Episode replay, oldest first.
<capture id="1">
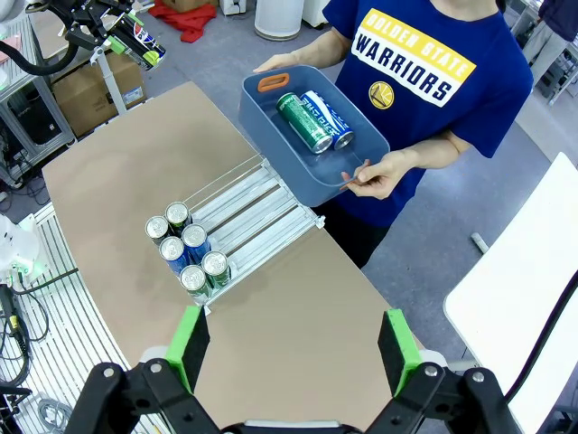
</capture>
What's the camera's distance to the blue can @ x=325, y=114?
About 0.66 m.
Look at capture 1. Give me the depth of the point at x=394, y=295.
About 1.63 m.
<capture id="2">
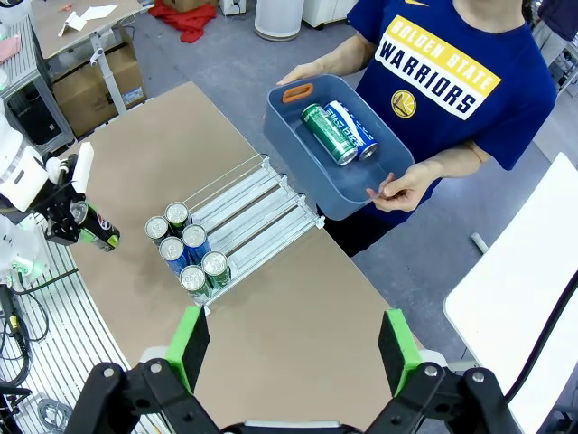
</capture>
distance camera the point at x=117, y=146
About 0.96 m.
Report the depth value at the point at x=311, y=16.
About 2.53 m.
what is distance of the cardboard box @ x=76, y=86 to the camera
About 1.87 m.
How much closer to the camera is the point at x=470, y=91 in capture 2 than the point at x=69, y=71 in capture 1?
1.42 m.
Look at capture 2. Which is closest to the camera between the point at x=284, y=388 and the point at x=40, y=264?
The point at x=284, y=388.
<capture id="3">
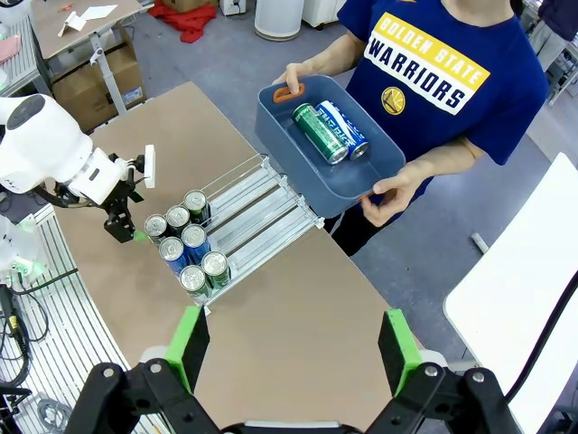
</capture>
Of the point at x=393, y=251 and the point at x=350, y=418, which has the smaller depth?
The point at x=350, y=418.
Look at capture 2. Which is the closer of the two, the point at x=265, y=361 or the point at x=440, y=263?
The point at x=265, y=361.
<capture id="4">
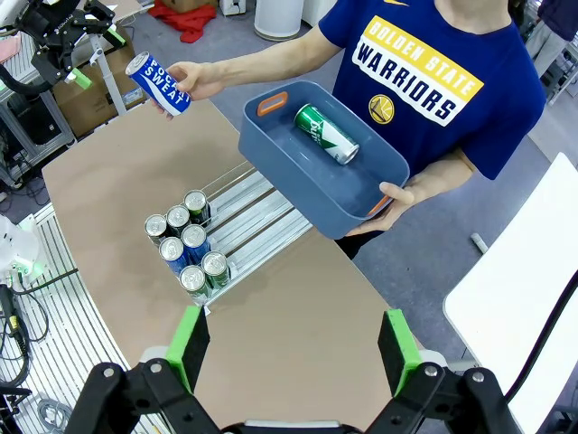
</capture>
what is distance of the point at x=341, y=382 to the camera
About 0.67 m.
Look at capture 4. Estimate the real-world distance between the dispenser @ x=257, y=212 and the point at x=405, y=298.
About 1.14 m.
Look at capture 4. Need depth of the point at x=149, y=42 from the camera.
About 2.68 m.
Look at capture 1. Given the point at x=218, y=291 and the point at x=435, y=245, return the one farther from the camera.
The point at x=435, y=245.
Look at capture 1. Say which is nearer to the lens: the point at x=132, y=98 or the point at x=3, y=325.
The point at x=3, y=325.
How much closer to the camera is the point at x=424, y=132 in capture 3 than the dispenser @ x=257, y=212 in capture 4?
0.18 m.
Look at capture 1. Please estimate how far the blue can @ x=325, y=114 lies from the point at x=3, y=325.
About 1.14 m.
